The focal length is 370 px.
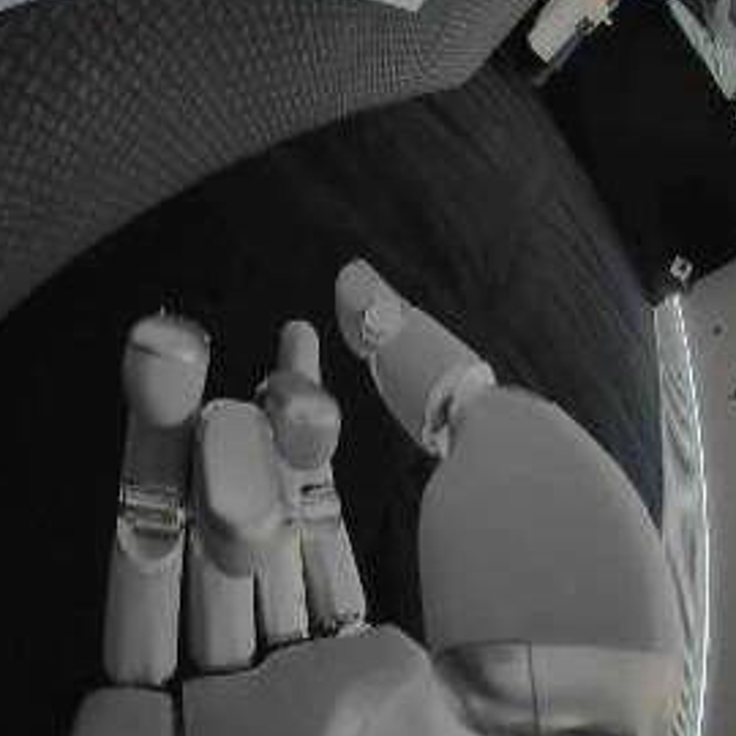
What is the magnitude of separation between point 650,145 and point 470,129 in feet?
4.984

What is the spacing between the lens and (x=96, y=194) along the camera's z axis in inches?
6.86

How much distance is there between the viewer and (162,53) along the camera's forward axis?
145 mm

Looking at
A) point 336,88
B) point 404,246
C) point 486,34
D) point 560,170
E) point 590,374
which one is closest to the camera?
point 336,88

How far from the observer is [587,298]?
1683 millimetres

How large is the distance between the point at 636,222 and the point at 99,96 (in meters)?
3.125

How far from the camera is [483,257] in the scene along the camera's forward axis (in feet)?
4.239

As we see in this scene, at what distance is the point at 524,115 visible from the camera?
1.973 metres

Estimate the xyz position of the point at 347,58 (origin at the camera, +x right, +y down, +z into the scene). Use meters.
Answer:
(-0.018, -0.228, 0.299)

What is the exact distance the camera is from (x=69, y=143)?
13.4 centimetres

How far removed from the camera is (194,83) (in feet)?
0.594

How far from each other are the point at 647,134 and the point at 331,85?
268.9 cm

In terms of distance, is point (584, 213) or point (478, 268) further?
point (584, 213)

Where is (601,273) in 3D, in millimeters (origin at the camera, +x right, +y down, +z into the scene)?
(1343, -465, 1885)

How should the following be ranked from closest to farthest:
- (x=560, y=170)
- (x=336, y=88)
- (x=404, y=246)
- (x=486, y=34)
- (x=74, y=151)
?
(x=74, y=151)
(x=336, y=88)
(x=486, y=34)
(x=404, y=246)
(x=560, y=170)

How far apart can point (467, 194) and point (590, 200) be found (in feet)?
4.594

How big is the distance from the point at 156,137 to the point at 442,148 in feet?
4.580

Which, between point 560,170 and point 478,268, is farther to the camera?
point 560,170

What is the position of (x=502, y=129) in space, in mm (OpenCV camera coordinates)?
(700, -1017, 1745)

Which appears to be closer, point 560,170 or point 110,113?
point 110,113

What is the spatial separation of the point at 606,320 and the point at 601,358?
0.278m

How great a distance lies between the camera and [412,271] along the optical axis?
1075 millimetres

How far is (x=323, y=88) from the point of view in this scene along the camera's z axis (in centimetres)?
31.2
